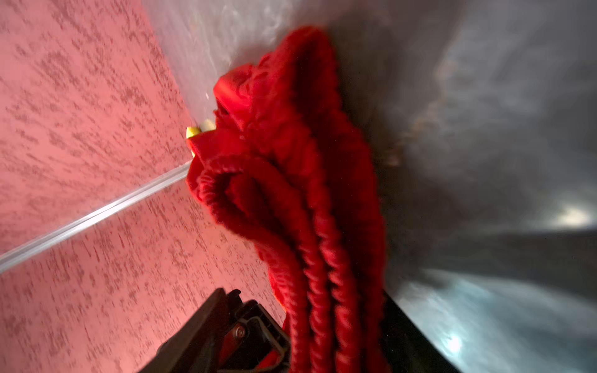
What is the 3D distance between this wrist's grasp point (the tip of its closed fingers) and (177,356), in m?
0.047

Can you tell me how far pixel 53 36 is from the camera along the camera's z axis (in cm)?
38.1

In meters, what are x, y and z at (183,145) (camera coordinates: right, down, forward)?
(-0.450, -0.135, 0.844)

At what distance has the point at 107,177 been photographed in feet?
2.399

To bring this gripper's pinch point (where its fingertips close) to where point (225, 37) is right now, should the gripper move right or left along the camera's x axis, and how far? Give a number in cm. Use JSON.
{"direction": "left", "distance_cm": 4.6}

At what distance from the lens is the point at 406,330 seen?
0.061 m

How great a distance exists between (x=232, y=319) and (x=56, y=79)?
0.634 m

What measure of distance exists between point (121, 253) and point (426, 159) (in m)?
1.083

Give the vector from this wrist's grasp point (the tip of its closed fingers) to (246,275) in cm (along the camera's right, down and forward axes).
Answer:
(-20.2, 31.7, 78.1)

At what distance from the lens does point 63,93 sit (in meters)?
0.458

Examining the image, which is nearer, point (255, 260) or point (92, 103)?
point (92, 103)

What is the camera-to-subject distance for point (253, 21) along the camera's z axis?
10.4cm

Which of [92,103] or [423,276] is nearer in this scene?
[423,276]

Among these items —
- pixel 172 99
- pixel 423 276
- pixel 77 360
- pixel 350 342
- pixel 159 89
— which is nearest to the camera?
pixel 350 342

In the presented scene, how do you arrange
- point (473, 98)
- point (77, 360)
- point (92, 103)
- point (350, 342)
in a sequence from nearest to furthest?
point (473, 98)
point (350, 342)
point (92, 103)
point (77, 360)

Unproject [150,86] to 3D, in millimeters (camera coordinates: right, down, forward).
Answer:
(-391, -241, 565)

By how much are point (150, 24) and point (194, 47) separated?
36.0cm

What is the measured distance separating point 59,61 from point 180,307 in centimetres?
77.7

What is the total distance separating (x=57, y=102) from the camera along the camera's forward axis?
0.465 metres

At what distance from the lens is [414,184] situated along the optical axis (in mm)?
70

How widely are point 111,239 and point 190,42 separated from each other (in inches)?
36.61

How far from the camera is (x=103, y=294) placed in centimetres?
77.0

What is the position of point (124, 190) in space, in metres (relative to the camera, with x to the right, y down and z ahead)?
(-0.688, 0.033, 0.841)

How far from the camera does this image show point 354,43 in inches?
2.50

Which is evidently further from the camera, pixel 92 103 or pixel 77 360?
pixel 77 360

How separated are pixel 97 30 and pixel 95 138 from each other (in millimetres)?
296

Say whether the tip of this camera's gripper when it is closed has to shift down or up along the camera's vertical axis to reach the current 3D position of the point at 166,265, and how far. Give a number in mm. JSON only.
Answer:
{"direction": "down", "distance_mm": 263}
